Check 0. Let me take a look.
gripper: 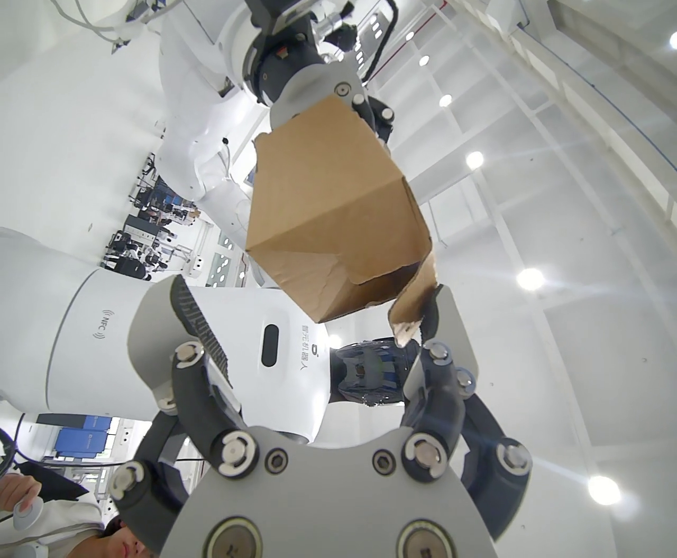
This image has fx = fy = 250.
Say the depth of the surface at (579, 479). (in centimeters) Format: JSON {"value_cm": 243}
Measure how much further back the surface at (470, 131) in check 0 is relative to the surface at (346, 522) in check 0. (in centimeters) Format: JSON {"value_cm": 457}
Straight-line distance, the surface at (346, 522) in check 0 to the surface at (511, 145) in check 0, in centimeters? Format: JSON {"value_cm": 569}
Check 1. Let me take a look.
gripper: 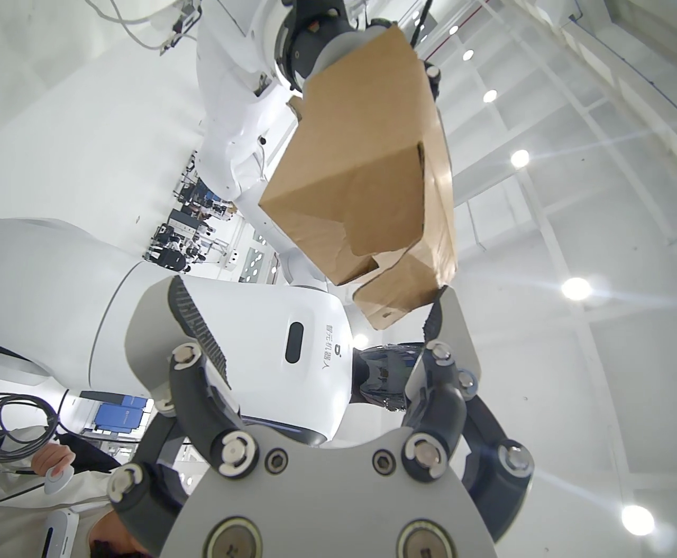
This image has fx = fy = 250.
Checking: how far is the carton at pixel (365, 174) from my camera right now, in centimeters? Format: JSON {"value_cm": 9}
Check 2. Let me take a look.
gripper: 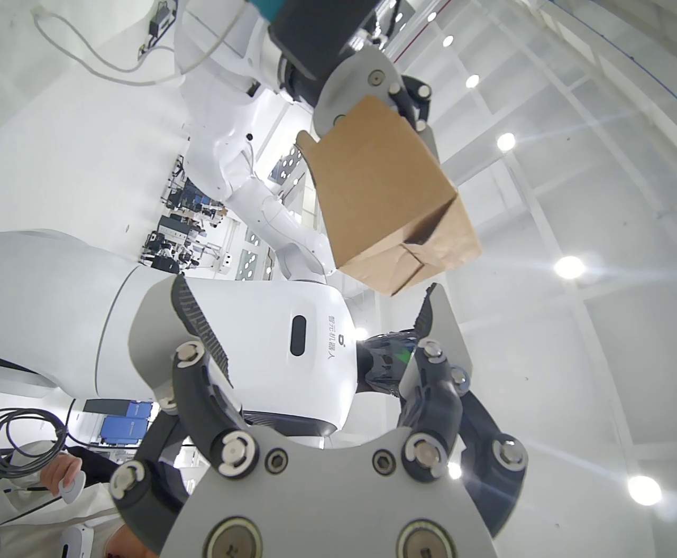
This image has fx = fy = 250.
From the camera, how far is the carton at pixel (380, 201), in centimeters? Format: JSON {"value_cm": 15}
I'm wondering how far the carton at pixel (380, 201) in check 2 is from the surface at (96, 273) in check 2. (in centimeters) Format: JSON {"value_cm": 40}
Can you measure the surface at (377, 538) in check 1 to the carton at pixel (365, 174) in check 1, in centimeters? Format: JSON {"value_cm": 10}
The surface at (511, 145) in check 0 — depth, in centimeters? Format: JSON {"value_cm": 415}
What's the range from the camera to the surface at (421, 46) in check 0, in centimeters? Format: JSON {"value_cm": 620}
